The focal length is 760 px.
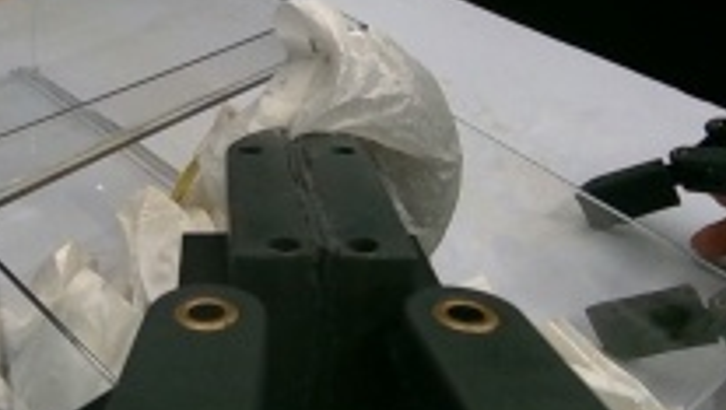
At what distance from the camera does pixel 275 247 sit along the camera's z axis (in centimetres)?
8.1

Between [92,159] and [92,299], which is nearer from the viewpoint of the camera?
[92,159]

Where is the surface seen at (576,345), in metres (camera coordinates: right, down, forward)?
(0.058, 0.039, 0.233)

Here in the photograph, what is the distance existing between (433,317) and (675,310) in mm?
178

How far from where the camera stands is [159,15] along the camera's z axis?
1.006ft

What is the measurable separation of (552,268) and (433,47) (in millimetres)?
297

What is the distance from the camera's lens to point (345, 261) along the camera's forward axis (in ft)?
0.260

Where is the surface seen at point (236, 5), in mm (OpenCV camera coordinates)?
(-47, -76, 281)

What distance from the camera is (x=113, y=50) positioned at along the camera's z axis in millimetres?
333

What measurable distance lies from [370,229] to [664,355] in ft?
0.598

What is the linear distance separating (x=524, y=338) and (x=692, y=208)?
1.275 feet

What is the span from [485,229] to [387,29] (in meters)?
0.294

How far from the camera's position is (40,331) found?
159 millimetres

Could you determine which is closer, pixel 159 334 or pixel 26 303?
pixel 159 334

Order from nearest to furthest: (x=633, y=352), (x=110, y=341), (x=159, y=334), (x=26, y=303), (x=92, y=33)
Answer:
(x=159, y=334) < (x=26, y=303) < (x=110, y=341) < (x=633, y=352) < (x=92, y=33)

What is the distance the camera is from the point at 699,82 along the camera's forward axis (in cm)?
101.6

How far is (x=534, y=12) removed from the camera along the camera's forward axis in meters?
1.115

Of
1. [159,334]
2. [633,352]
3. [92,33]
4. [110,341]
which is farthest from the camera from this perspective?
[92,33]

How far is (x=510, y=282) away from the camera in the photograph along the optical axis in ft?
0.864

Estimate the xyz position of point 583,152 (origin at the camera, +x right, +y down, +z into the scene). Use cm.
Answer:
(12.1, -3.0, 45.6)

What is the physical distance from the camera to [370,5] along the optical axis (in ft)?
1.806

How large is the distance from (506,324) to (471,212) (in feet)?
0.610

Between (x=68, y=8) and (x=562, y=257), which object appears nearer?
(x=562, y=257)
